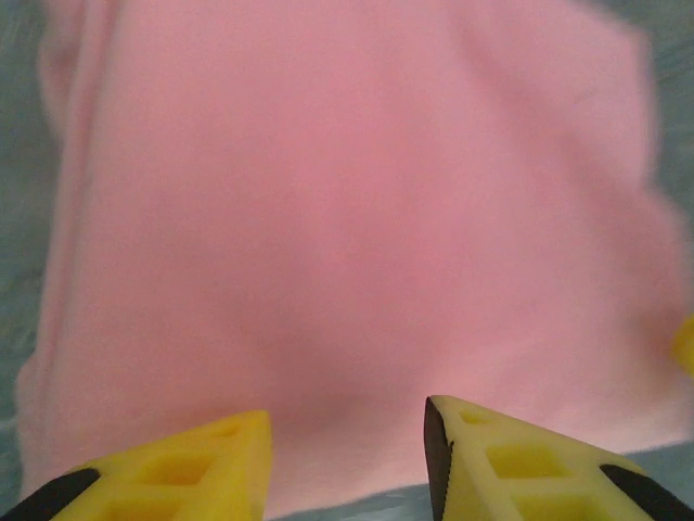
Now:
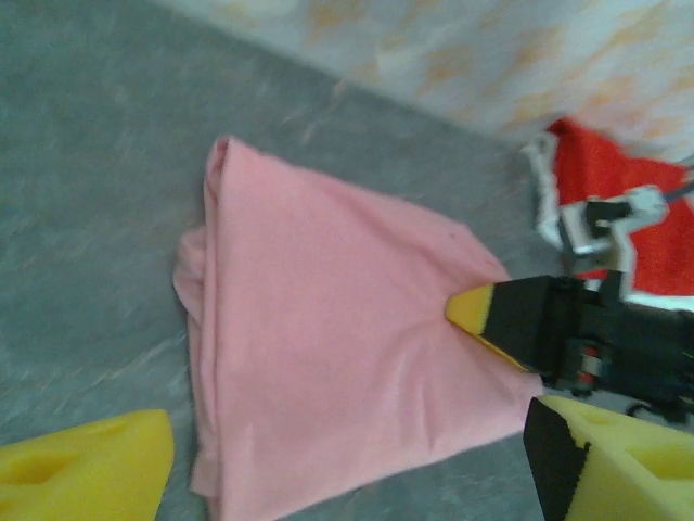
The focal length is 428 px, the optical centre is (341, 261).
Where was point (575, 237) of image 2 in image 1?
out of view
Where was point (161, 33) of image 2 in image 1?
out of view
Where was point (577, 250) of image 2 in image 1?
out of view
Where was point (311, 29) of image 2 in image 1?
out of view
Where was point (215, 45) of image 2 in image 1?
out of view
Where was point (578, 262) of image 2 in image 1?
out of view
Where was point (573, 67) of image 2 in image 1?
out of view
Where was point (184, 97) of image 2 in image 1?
out of view
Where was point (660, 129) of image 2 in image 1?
out of view
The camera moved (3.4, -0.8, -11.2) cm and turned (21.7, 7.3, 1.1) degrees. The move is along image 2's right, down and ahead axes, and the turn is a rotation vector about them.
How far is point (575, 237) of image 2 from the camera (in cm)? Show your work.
Same point in image 1: out of view, so can't triangulate
Depth ≈ 28.3 cm
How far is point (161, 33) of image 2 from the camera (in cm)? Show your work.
Same point in image 1: out of view, so can't triangulate
Depth ≈ 30.9 cm
